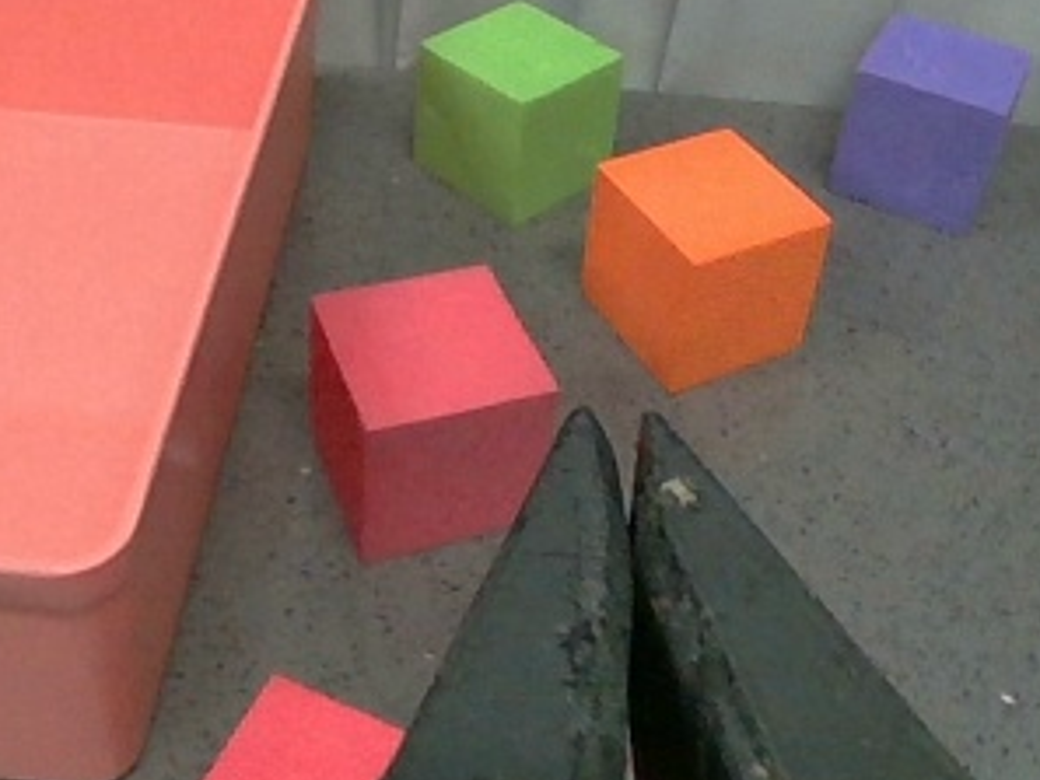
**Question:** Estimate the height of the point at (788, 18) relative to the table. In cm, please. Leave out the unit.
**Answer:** 4.7

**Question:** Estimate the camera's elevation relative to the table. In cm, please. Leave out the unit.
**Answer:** 33.8

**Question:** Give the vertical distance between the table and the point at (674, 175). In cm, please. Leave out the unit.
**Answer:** 6.1

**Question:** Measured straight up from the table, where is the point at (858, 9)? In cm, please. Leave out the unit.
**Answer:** 5.5

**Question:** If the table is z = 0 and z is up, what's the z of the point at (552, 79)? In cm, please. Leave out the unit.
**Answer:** 6.1

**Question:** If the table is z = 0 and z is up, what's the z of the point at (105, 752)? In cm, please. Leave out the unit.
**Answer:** 2.0

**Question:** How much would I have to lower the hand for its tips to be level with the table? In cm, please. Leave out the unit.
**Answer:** 26.5

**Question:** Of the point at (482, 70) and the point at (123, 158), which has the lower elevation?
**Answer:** point at (123, 158)

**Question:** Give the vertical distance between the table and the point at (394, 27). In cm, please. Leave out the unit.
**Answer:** 2.1

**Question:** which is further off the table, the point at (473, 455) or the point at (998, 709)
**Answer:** point at (473, 455)

